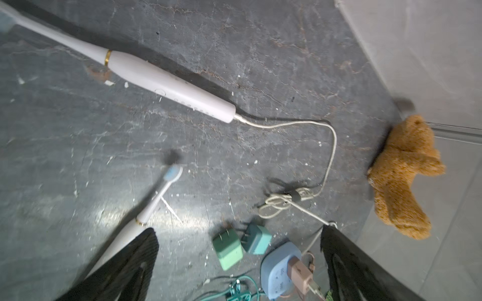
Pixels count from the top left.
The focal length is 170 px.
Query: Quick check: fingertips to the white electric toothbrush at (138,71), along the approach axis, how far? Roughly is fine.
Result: 11cm
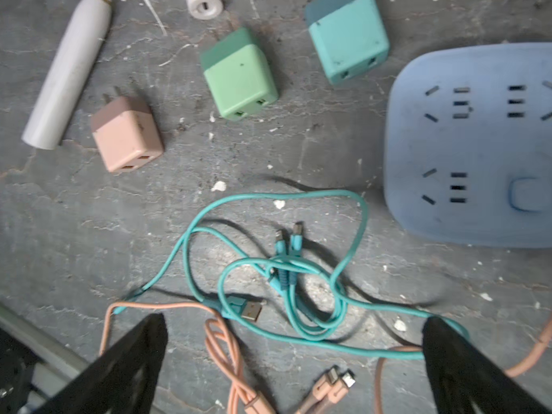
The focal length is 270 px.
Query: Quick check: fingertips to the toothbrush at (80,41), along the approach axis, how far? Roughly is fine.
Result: 18cm
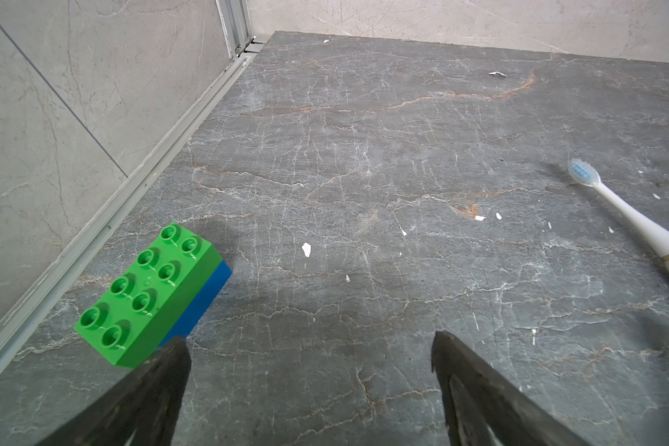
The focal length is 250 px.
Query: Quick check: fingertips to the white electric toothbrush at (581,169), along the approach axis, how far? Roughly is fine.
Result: 12cm
